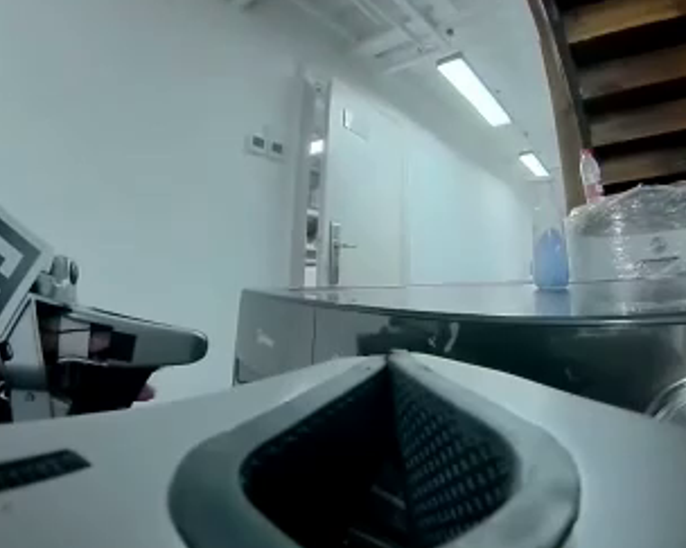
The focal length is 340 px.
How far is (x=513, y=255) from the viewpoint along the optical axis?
13.364 feet

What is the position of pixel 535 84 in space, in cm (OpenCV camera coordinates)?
(161.9, -154.3, 226.5)

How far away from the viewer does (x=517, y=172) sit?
4.109 metres

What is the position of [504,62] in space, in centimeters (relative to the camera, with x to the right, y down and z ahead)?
(121.9, -158.0, 205.9)

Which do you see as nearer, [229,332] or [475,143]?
[229,332]

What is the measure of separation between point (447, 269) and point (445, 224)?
394 mm

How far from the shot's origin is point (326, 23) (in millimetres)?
1758

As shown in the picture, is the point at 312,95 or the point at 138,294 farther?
the point at 312,95

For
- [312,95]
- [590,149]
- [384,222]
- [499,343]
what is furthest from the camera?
[384,222]

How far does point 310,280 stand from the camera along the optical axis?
1.758m

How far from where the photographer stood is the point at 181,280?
1.379 metres

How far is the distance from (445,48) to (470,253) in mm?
1974

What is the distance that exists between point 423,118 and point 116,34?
2311 mm

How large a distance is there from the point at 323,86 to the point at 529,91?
190.6 cm

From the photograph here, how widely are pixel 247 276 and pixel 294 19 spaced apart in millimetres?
1500

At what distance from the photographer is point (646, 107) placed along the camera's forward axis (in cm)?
106.2

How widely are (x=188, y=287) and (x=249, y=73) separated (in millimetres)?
1068

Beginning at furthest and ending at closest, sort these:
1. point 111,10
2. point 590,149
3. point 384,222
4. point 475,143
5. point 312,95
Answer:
point 475,143, point 384,222, point 312,95, point 590,149, point 111,10

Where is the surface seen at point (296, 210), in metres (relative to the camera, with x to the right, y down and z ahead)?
(-0.245, -0.323, 1.766)

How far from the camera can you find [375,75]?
2.186 meters

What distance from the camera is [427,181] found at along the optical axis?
2654 millimetres

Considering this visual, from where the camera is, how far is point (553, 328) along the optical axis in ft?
0.537

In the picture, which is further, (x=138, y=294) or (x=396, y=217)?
(x=396, y=217)
